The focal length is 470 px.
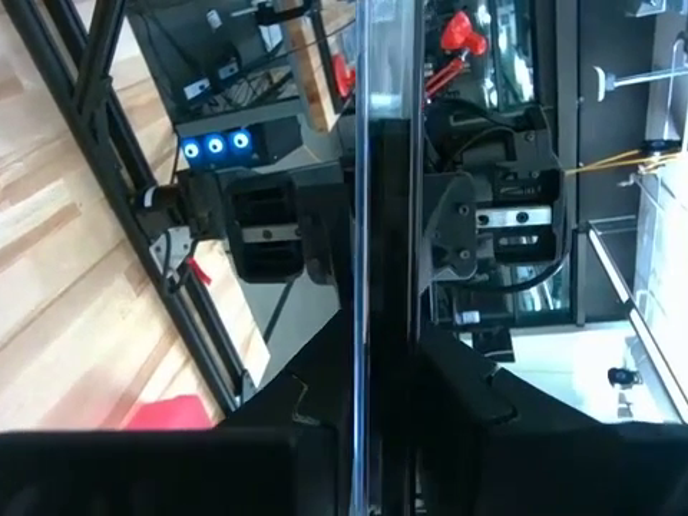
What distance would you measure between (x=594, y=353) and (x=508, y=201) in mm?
4685

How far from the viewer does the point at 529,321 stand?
4.561 m

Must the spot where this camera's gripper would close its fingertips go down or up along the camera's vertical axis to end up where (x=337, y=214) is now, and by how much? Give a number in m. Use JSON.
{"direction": "up", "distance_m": 0.039}

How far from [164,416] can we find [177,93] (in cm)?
152.8

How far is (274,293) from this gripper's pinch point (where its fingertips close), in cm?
288.9

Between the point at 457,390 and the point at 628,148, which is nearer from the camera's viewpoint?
the point at 457,390

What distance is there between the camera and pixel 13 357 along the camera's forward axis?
42.0 centimetres

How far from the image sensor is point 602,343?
4286 millimetres

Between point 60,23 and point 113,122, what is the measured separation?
4.37 inches

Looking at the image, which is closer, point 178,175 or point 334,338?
point 334,338

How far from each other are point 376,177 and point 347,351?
31 millimetres

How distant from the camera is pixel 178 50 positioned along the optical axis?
1.811 m

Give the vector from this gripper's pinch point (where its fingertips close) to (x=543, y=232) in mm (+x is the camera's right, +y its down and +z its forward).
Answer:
(96, -31, 138)

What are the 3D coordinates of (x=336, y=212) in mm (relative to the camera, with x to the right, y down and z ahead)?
(-4, -22, 225)

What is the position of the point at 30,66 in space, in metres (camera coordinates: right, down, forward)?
(-0.319, -0.195, 0.467)

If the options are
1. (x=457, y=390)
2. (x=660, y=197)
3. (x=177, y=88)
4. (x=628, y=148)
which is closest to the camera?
(x=457, y=390)

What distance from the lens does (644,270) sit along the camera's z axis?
13.496 ft

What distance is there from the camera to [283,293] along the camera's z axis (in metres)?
3.086

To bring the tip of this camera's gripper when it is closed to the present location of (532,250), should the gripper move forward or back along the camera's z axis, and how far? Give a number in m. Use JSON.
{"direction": "forward", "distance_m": 0.142}

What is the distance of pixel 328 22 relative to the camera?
1599mm

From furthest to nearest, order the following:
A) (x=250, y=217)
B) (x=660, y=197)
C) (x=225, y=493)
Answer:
(x=660, y=197), (x=250, y=217), (x=225, y=493)

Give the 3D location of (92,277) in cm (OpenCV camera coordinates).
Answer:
(-28.2, 2.2, 51.8)

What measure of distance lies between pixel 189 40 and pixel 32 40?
5.309 feet

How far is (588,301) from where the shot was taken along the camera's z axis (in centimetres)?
446.4

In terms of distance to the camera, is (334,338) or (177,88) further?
(177,88)

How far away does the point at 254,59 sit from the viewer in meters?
2.431

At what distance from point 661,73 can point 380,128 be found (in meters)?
4.941
